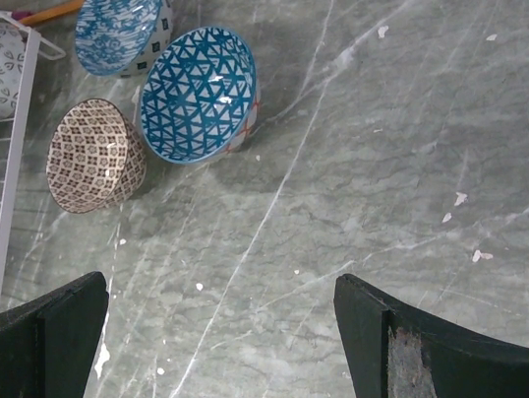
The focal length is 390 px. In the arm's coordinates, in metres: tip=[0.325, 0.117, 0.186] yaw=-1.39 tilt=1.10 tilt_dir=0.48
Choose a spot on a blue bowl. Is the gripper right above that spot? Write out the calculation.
Blue bowl: pixel (200, 89)
Going straight down, the gripper lands at: (345, 281)
Gap right in the picture ≈ -0.124 m
Gap up in the picture ≈ 0.181 m
Picture right, in the arm's axes = (cos(yaw), sin(yaw)) = (cos(-1.39), sin(-1.39)) = (0.180, -0.984)
Picture up, in the arm's axes = (-sin(yaw), cos(yaw)) = (0.984, 0.180)
Move = gap right × picture right + gap up × picture up = -0.124 × (0.180, -0.984) + 0.181 × (0.984, 0.180) = (0.156, 0.155) m
New position = tip + move = (0.325, 0.117) + (0.156, 0.155) = (0.481, 0.272) m
Distance to move = √(0.156² + 0.155²) = 0.220 m
Lined up (within 0.02 m)? 0.220 ≥ 0.02, so no
